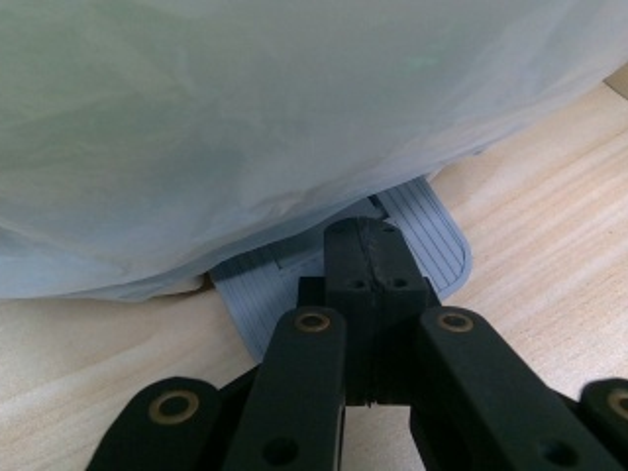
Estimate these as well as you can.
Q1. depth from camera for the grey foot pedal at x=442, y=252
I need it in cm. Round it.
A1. I'd say 12 cm.

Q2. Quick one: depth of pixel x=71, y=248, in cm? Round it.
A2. 7 cm or so.

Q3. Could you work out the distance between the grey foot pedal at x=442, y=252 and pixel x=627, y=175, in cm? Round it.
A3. My estimate is 9 cm.

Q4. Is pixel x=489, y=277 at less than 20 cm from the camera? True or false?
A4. True

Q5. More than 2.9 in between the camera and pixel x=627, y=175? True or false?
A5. True

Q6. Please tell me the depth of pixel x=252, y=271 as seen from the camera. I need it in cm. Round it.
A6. 12 cm.

